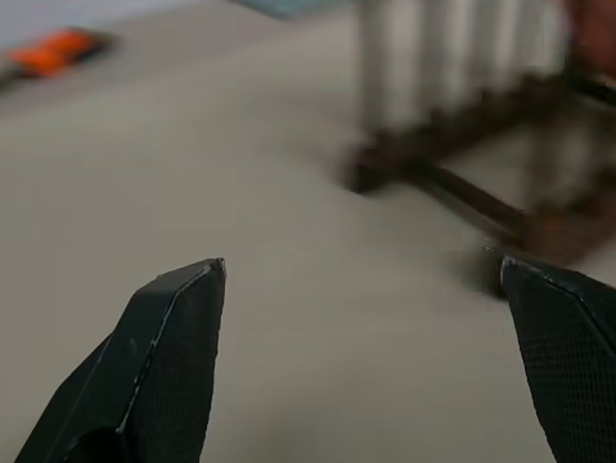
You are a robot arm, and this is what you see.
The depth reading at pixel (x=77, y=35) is 19 inches.
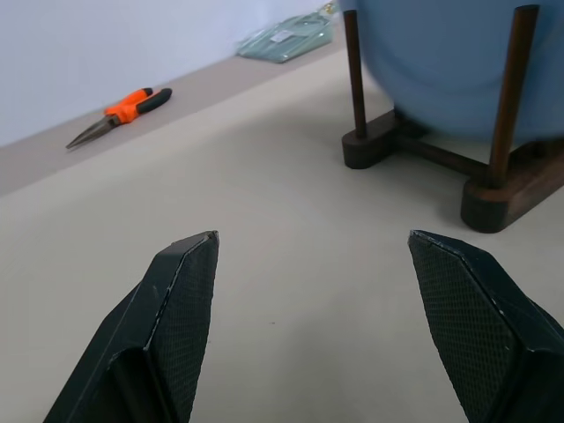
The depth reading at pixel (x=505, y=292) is 3 inches.
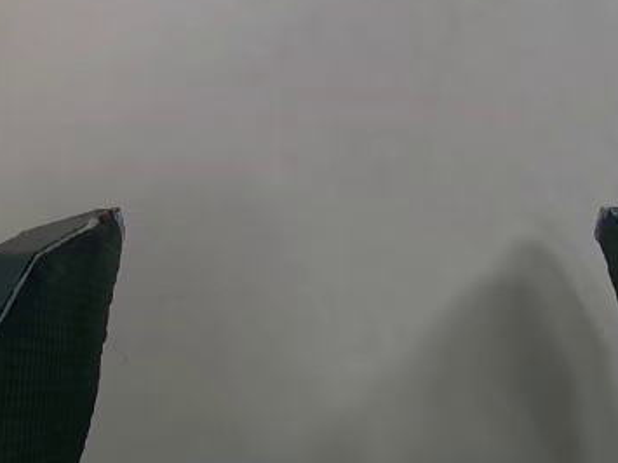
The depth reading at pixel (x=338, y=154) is 5 inches.
